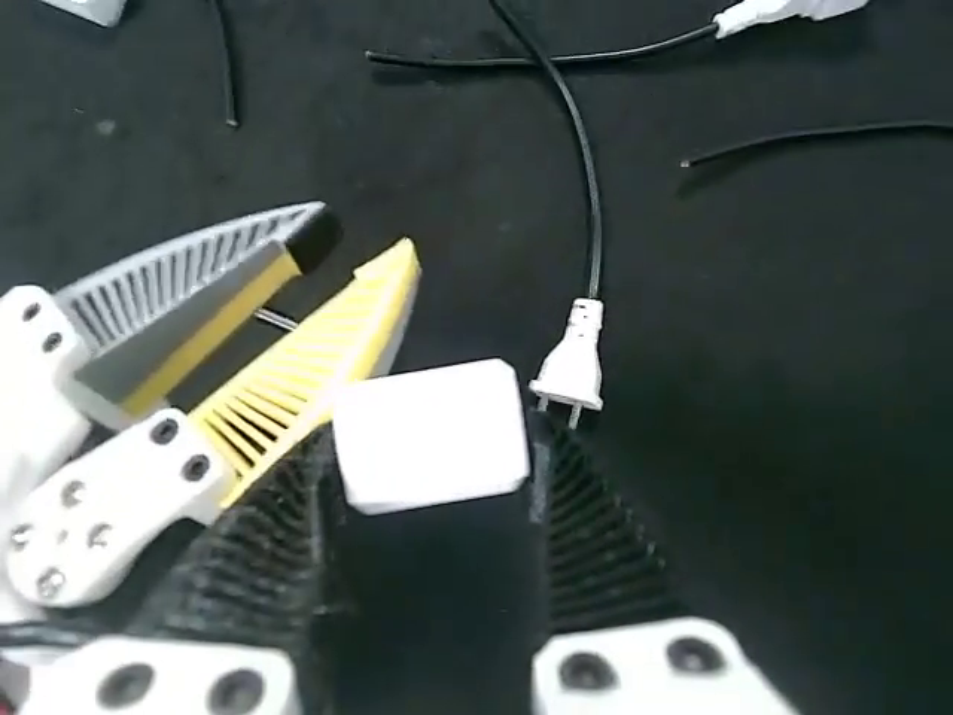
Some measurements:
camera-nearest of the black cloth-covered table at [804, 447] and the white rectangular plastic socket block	the white rectangular plastic socket block
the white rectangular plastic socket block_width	2.4 cm
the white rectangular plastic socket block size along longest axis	3.4 cm
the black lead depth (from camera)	23.9 cm
